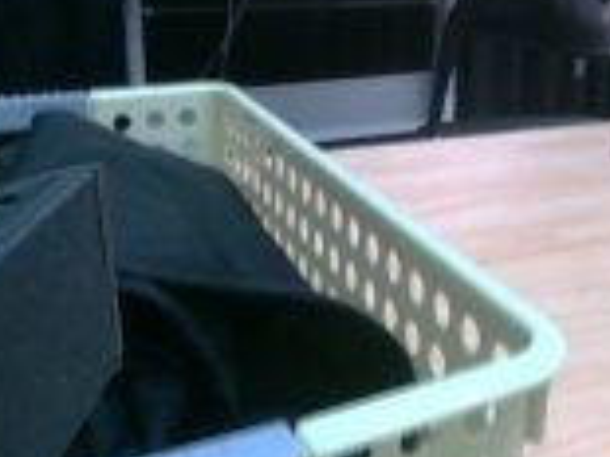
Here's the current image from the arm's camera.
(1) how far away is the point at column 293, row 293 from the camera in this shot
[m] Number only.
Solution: 0.237
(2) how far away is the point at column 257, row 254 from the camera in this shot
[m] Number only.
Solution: 0.316
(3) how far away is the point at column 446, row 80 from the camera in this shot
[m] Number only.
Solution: 1.168
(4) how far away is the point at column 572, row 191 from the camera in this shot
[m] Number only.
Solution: 0.516
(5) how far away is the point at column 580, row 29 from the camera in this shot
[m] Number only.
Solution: 1.095
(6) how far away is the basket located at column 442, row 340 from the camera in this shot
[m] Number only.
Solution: 0.232
